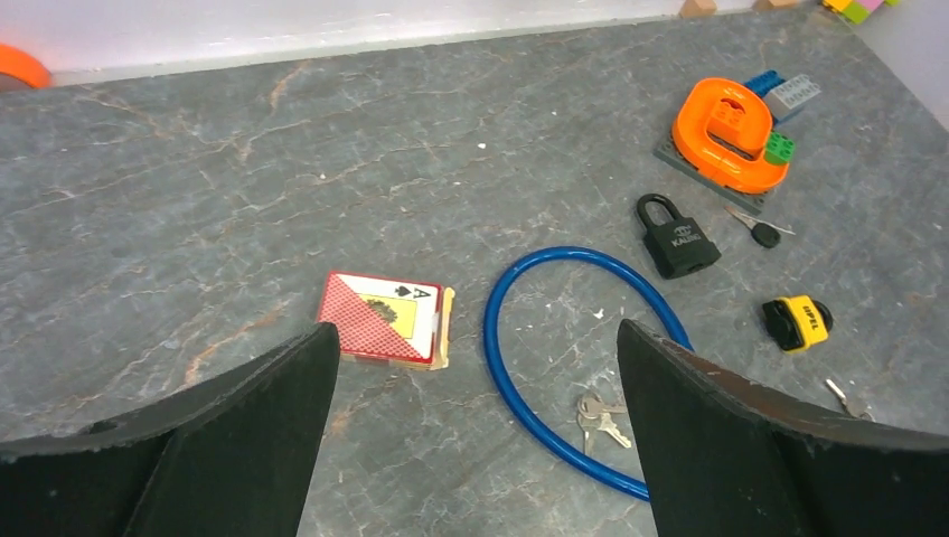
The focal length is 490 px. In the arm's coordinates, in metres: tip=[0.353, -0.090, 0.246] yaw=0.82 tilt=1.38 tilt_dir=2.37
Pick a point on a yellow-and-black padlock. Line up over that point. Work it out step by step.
Yellow-and-black padlock: pixel (799, 321)
Spot straight below the gripper: (432, 447)
Offset right in the image ≈ 0.317 m
Offset up in the image ≈ 0.107 m
Image right, in the arm's axes = (cos(yaw), sin(yaw)) = (cos(0.82), sin(0.82)) = (0.682, 0.731)
Image up, in the arm's axes = (-sin(yaw), cos(yaw)) = (-0.731, 0.682)
Move = offset right · image right + offset up · image up = 0.317 · (0.682, 0.731) + 0.107 · (-0.731, 0.682) = (0.138, 0.305) m
Goal = tip + move = (0.353, -0.090) + (0.138, 0.305) = (0.491, 0.215) m
Distance to move = √(0.138² + 0.305²) = 0.335 m
Lined up before moving (within 0.02 m)? 0.335 ≥ 0.02, so no
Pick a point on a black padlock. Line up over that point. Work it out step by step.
Black padlock: pixel (683, 252)
Spot straight below the gripper: (432, 447)
Offset right in the image ≈ 0.219 m
Offset up in the image ≈ 0.169 m
Image right, in the arm's axes = (cos(yaw), sin(yaw)) = (cos(0.82), sin(0.82)) = (0.682, 0.731)
Image up, in the arm's axes = (-sin(yaw), cos(yaw)) = (-0.731, 0.682)
Move = offset right · image right + offset up · image up = 0.219 · (0.682, 0.731) + 0.169 · (-0.731, 0.682) = (0.026, 0.275) m
Goal = tip + move = (0.353, -0.090) + (0.026, 0.275) = (0.379, 0.185) m
Distance to move = √(0.026² + 0.275²) = 0.276 m
Lined up before moving (within 0.02 m)? 0.276 ≥ 0.02, so no
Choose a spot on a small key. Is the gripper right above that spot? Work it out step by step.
Small key: pixel (852, 402)
Spot straight below the gripper: (432, 447)
Offset right in the image ≈ 0.376 m
Offset up in the image ≈ 0.046 m
Image right, in the arm's axes = (cos(yaw), sin(yaw)) = (cos(0.82), sin(0.82)) = (0.682, 0.731)
Image up, in the arm's axes = (-sin(yaw), cos(yaw)) = (-0.731, 0.682)
Move = offset right · image right + offset up · image up = 0.376 · (0.682, 0.731) + 0.046 · (-0.731, 0.682) = (0.223, 0.306) m
Goal = tip + move = (0.353, -0.090) + (0.223, 0.306) = (0.576, 0.216) m
Distance to move = √(0.223² + 0.306²) = 0.379 m
Lined up (within 0.02 m)? 0.379 ≥ 0.02, so no
